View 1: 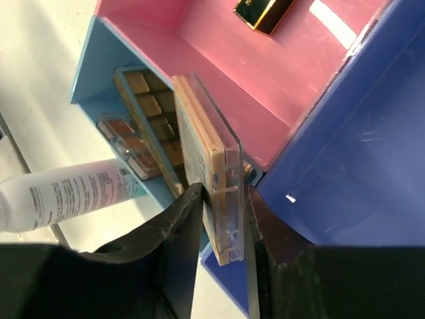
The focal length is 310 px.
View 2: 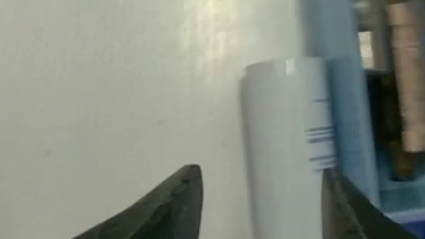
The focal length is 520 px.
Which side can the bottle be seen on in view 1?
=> left
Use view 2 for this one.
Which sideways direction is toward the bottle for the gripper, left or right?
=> right
